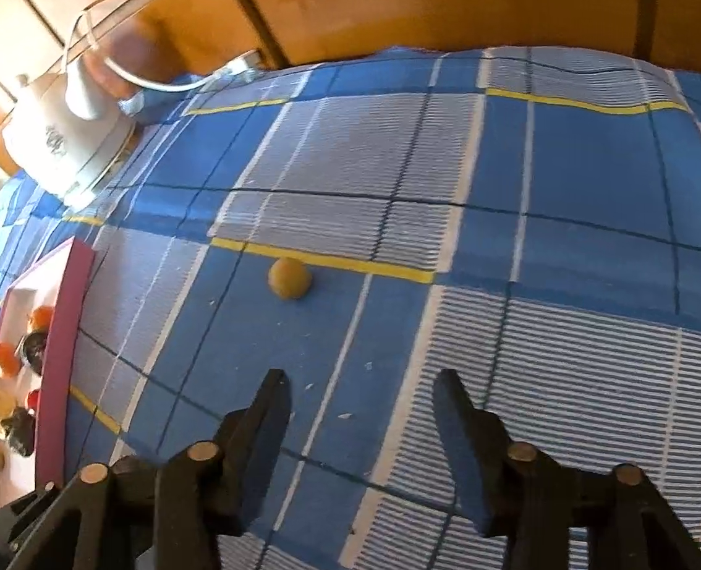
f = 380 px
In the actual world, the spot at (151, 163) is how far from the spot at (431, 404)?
37.3 cm.

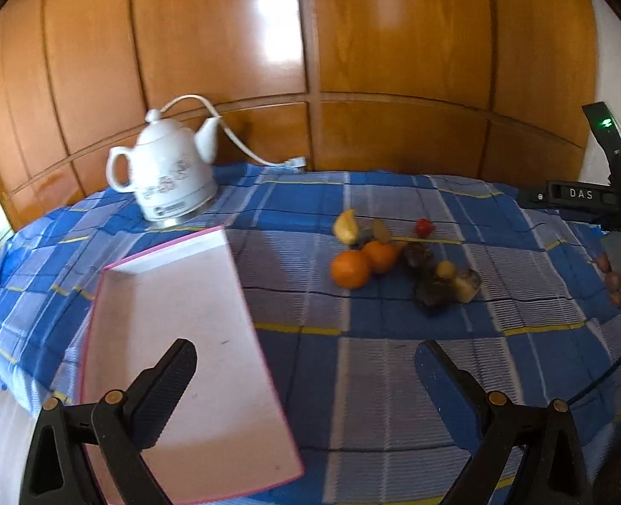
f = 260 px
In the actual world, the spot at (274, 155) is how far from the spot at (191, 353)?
51.3 cm.

